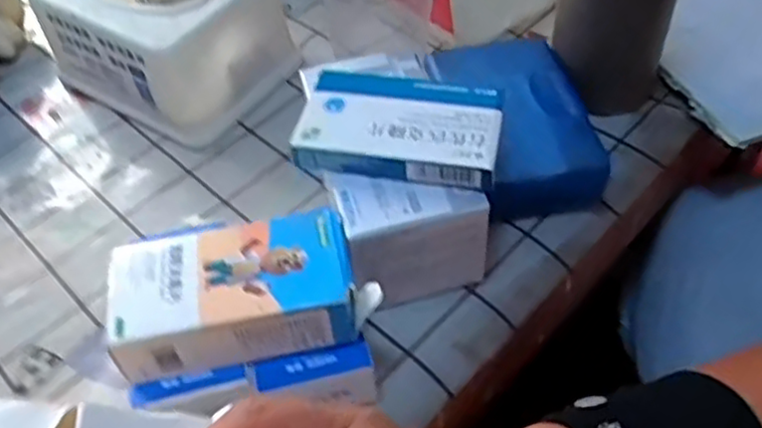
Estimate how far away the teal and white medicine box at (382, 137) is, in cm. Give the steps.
Edges: (298, 119), (498, 143)
Real size ~ 10.3 cm
Apparent size = sqrt((498 - 298)**2 + (143 - 119)**2) = 201 px
Focal length ~ 690 px
Distance = focal length * real size / apparent size = 690 * 10.3 / 201 = 35.4 cm
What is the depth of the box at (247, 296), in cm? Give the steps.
Edges: (107, 317), (352, 273)
Real size ~ 11.5 cm
Apparent size = sqrt((352 - 107)**2 + (317 - 273)**2) = 249 px
Distance = focal length * real size / apparent size = 690 * 11.5 / 249 = 31.9 cm
